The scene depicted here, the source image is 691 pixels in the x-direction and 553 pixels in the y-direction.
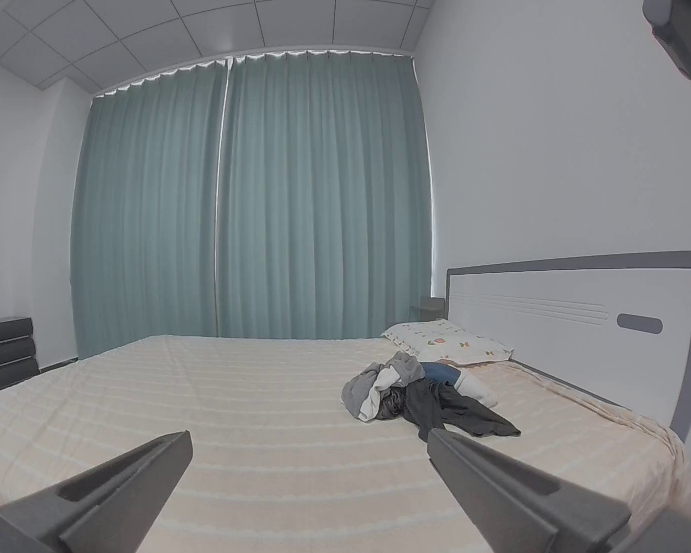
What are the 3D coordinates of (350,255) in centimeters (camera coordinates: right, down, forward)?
(3.7, -16.0, 198.1)

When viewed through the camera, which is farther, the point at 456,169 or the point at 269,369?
the point at 456,169

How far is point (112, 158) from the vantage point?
175.8 centimetres

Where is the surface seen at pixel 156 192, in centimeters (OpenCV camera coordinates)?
(-157.1, -77.4, 181.2)

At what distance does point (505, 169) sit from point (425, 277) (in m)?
1.066

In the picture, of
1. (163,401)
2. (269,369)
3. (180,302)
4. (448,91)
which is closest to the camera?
(163,401)

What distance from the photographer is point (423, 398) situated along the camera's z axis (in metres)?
0.641

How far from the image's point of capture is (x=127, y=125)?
1.781 m

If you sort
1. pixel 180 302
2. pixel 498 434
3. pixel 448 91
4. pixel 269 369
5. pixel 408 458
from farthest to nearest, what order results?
pixel 180 302 → pixel 448 91 → pixel 269 369 → pixel 498 434 → pixel 408 458

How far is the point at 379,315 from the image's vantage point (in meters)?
2.014

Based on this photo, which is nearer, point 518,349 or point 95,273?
point 518,349

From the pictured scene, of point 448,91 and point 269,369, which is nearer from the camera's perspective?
point 269,369

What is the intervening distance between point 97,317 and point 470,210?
10.273ft

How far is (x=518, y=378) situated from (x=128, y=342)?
275.4 cm

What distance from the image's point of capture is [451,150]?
1672 mm

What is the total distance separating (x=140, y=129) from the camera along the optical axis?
1.798m

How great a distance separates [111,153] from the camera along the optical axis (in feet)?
5.762

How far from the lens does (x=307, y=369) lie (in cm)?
98.7

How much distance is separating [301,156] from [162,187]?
1209 millimetres

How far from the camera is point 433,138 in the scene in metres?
1.939

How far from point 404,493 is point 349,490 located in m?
0.096

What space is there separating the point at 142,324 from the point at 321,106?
241.5 cm

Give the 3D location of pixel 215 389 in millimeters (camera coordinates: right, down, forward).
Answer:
(-421, 365, 718)
